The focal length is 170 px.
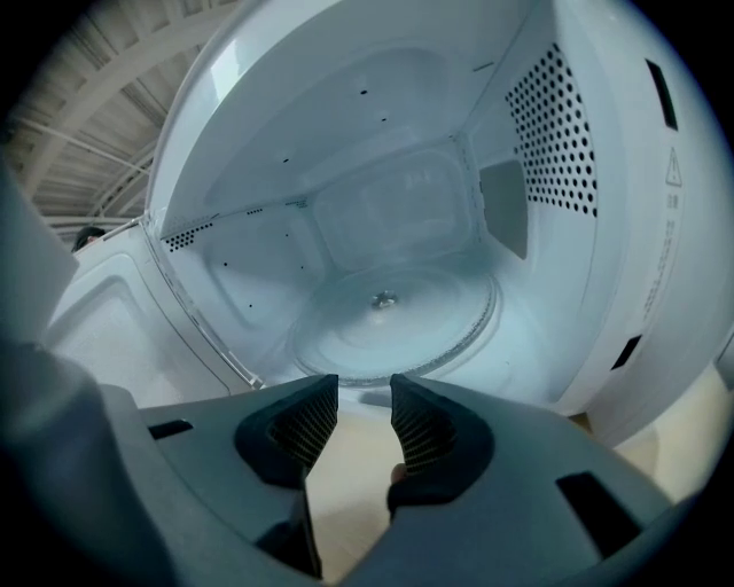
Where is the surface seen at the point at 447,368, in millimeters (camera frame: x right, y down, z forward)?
(60, 57, 116)

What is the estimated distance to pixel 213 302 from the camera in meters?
0.16

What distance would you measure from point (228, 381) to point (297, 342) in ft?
0.32

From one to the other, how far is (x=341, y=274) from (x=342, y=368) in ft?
0.76

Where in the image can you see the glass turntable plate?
(396, 317)

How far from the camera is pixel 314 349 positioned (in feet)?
0.63

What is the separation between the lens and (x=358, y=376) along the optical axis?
0.456ft

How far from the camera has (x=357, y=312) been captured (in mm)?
232

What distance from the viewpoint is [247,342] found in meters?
0.18

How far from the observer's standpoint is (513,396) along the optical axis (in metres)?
0.08

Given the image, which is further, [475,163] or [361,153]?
[361,153]

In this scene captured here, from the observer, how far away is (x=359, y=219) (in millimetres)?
306

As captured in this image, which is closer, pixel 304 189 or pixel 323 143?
pixel 323 143

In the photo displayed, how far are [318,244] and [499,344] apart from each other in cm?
33.0

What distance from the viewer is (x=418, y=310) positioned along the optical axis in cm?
19.5

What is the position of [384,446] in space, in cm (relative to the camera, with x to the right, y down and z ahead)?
(1.5, 12.6, 11.3)

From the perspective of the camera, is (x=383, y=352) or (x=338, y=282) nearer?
(x=383, y=352)

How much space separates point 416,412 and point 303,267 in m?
0.30
